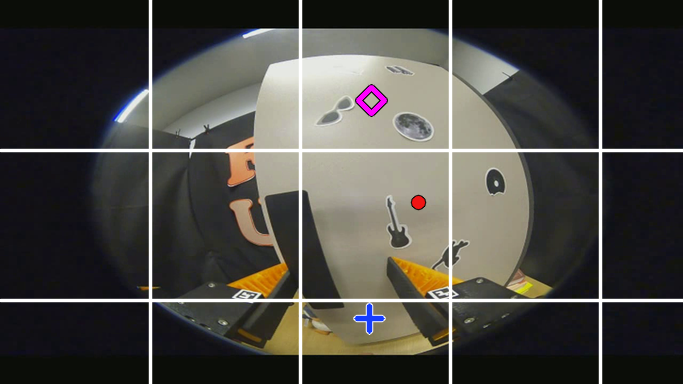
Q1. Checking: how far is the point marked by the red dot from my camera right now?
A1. Roughly 14.9 cm from the viewpoint.

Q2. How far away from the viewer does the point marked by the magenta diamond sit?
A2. Roughly 15.4 cm.

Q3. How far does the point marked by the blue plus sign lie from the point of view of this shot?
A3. I'd say 14.9 cm.

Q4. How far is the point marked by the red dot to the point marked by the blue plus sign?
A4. About 15.9 cm.

